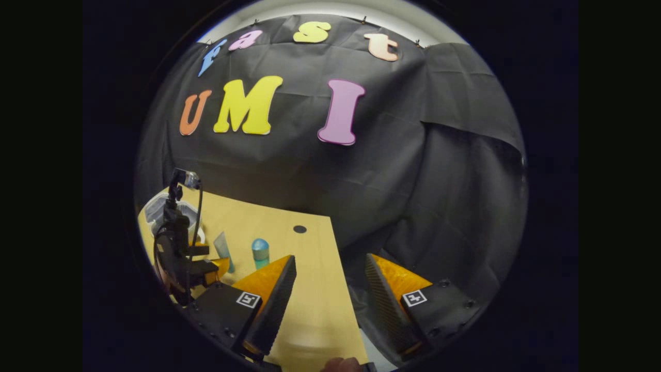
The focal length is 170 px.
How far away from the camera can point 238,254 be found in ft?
1.31

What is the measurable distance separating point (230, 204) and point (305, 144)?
0.47 metres

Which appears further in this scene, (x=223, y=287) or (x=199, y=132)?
(x=199, y=132)

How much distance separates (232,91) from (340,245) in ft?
3.62

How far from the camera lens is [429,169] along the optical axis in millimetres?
733

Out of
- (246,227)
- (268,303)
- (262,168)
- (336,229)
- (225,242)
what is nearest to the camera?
(268,303)

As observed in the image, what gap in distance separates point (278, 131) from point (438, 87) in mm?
929

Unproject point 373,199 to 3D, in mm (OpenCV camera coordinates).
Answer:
(209, 57, 784)

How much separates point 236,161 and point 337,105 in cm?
53.5

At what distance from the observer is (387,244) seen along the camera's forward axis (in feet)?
3.06

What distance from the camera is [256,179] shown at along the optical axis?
2.272 feet

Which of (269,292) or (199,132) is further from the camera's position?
(199,132)

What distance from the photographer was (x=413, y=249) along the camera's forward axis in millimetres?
773

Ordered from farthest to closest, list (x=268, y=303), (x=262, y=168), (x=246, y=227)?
(x=262, y=168)
(x=246, y=227)
(x=268, y=303)

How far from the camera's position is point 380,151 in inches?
28.72

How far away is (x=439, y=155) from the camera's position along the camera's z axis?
683mm

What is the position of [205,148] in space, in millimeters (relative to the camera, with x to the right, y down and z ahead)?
(-637, -239, 624)

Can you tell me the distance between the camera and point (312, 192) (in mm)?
736

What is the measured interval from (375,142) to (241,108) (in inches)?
25.80

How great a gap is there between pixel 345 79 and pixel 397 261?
1.14 metres

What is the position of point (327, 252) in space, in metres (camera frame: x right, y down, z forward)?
(-0.012, 0.240, 0.514)

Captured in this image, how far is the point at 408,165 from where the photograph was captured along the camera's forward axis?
76.8 centimetres

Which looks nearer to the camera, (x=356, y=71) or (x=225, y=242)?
(x=225, y=242)
